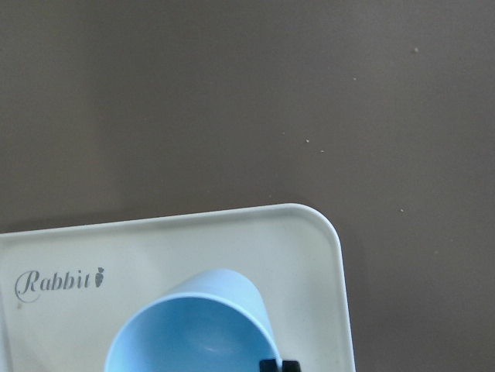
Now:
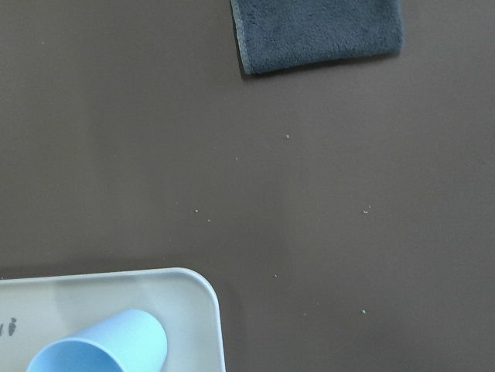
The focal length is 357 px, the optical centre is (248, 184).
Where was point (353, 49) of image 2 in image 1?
out of view
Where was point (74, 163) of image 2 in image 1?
[164, 93]
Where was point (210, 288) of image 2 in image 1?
[330, 225]
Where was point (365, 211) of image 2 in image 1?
out of view
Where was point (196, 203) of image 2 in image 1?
[307, 133]
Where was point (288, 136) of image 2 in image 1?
[416, 49]
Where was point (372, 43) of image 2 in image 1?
out of view
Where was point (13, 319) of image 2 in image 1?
[100, 269]
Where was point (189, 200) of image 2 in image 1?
[298, 129]
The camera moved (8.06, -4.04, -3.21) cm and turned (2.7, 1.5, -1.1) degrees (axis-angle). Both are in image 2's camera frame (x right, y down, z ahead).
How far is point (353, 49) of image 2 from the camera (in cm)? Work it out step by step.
Match in image 1: out of view, so can't triangulate
Estimated depth ≈ 26.8 cm
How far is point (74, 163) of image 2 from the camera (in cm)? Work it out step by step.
Match in image 1: (164, 93)
Lens distortion: small
Corrected for the turn = (164, 93) rotated by (-2.7, -1.5, 1.1) degrees = (157, 109)
Shift in x = 157 − 74 = 83 px
Pixels from centre = 157 − 248 = -91 px
Depth = (focal length × move right − pixels from centre × move ahead) / shift = (357 × 8.06 − (-91) × (-3.21)) / 83 = (2877.42 − 292.11) / 83 = 2585.31 / 83 = 31.1 cm
